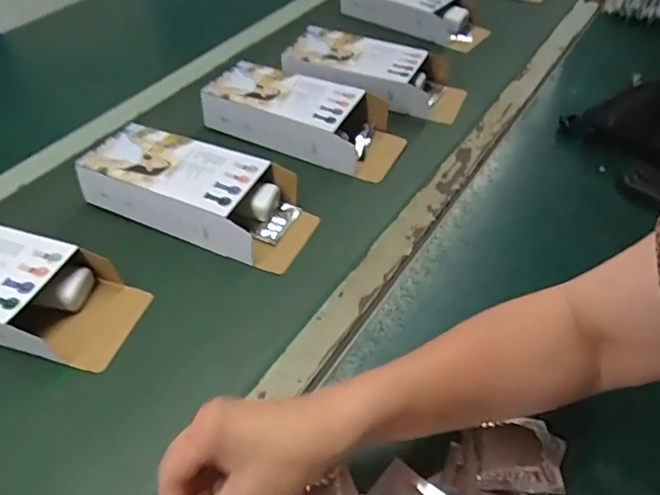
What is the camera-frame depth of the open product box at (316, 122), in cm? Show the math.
Edge pixels: (204, 86), (404, 149)
Actual size parallel to the image plane ~ 28.4 cm
Size in pixels = sqrt((404 - 204)**2 + (149 - 86)**2) = 210 px
Focal length ~ 540 px
Depth = focal length * actual size / size in pixels = 540 * 28.4 / 210 = 73.0 cm
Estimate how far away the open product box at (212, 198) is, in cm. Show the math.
Edge pixels: (80, 156), (310, 237)
Actual size parallel to the image plane ~ 27.8 cm
Size in pixels = sqrt((310 - 80)**2 + (237 - 156)**2) = 244 px
Depth = focal length * actual size / size in pixels = 540 * 27.8 / 244 = 61.5 cm
